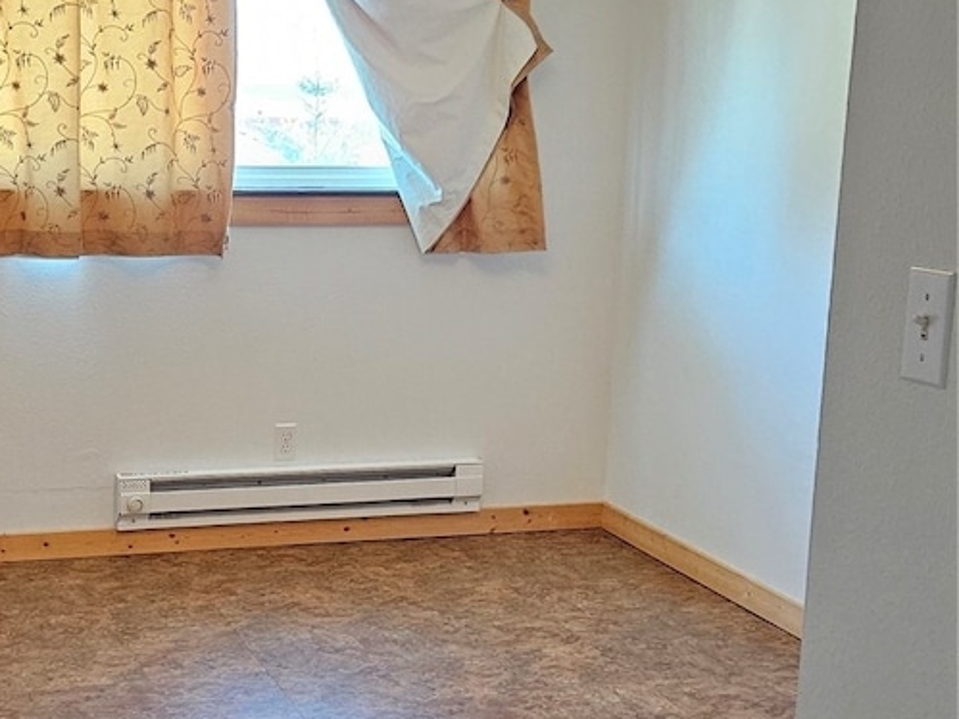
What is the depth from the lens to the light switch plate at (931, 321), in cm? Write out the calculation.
Edges: (932, 269), (923, 386)
Physical span across the view ~ 11.2 cm
Apparent span = sqrt((932 - 923)**2 + (386 - 269)**2) = 117 px
Focal length ~ 1720 px
Distance = focal length * physical span / apparent span = 1720 * 11.2 / 117 = 164.6 cm
